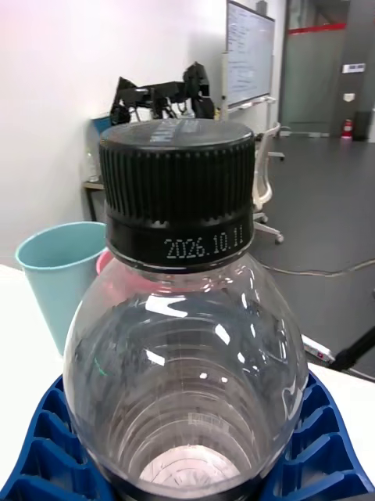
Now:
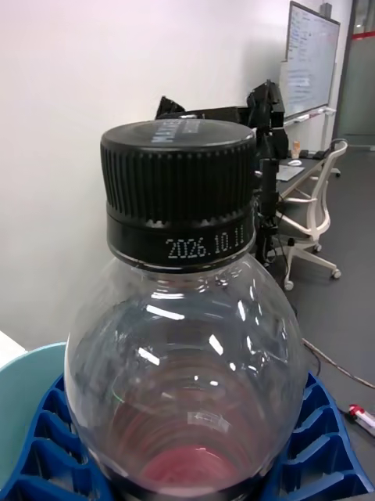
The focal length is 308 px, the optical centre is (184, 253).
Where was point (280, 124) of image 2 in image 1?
[207, 93]
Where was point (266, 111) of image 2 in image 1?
[195, 84]
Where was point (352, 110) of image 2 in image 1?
[293, 100]
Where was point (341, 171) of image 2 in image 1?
[285, 155]
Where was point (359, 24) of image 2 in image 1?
[294, 21]
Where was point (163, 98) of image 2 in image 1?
[120, 78]
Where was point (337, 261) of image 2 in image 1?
[280, 227]
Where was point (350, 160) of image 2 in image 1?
[293, 145]
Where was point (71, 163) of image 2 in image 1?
[38, 145]
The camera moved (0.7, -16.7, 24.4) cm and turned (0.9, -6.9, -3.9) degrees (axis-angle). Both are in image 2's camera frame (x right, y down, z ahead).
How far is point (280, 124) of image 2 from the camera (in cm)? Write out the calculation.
Match in image 1: (207, 93)
Lens distortion: small
Corrected for the turn = (207, 93) rotated by (-0.9, 6.9, 3.9) degrees = (255, 99)
Parallax in x = 255 - 280 = -25 px
Pixels from centre = 255 - 184 = 71 px
Depth = (focal length * move right - pixels from centre * move ahead) / parallax = (308 * 0.7 - 71 * 24.4) / (-25) = (215.6 - 1732.4) / (-25) = -1516.8 / (-25) = 60.7 cm
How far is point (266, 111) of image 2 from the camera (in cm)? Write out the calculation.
Match in image 1: (195, 84)
Lens distortion: small
Corrected for the turn = (195, 84) rotated by (-0.9, 6.9, 3.9) degrees = (244, 90)
Parallax in x = 244 - 266 = -22 px
Pixels from centre = 244 - 184 = 60 px
Depth = (focal length * move right - pixels from centre * move ahead) / parallax = (308 * 0.7 - 60 * 24.4) / (-22) = (215.6 - 1464) / (-22) = -1248.4 / (-22) = 56.7 cm
